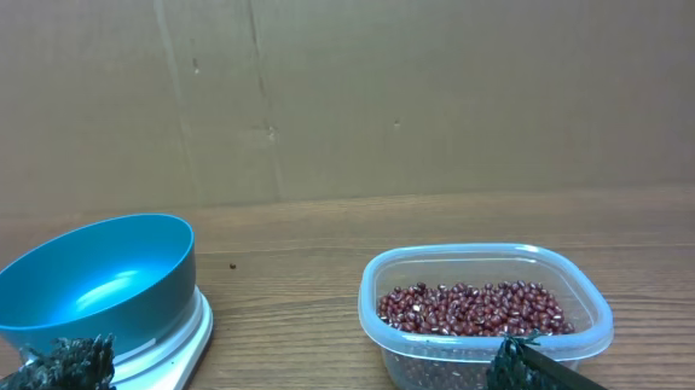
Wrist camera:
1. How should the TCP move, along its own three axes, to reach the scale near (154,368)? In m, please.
0.122 to the left; 0.170 down; 0.160 forward
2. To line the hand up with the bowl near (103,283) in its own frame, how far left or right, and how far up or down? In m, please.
0.206 to the left; 0.156 down
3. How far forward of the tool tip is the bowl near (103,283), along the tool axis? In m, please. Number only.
0.258
